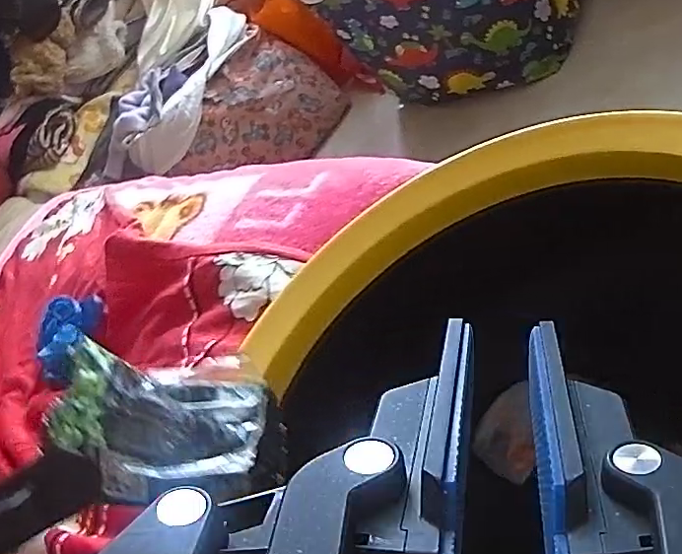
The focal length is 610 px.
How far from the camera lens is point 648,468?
74 millimetres

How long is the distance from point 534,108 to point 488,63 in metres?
0.135

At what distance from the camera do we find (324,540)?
0.069m

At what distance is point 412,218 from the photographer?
26.9 centimetres

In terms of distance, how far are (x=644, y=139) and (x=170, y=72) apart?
1472 millimetres

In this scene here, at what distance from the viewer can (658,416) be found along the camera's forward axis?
0.297m

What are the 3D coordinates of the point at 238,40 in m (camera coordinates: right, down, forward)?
(-0.296, -0.610, 1.522)

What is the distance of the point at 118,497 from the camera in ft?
0.511

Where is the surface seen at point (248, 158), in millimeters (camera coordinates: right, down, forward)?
(-239, -290, 1501)

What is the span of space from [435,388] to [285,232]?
10.98 inches

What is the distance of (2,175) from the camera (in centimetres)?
166.1

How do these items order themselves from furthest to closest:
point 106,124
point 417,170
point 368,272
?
point 106,124
point 417,170
point 368,272

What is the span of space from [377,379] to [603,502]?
0.699 ft

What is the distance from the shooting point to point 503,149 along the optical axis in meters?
0.252

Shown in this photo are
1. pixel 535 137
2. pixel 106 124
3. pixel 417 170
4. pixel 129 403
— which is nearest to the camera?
pixel 129 403

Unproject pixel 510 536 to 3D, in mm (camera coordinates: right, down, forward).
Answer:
(86, 148, 309)

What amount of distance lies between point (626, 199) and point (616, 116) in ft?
0.112

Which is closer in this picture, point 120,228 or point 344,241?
point 344,241

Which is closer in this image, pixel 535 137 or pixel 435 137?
pixel 535 137

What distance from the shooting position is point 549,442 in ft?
0.281

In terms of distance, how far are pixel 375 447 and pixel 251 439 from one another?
100 mm

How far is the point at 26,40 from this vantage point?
157.3cm

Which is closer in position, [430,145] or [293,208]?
[293,208]
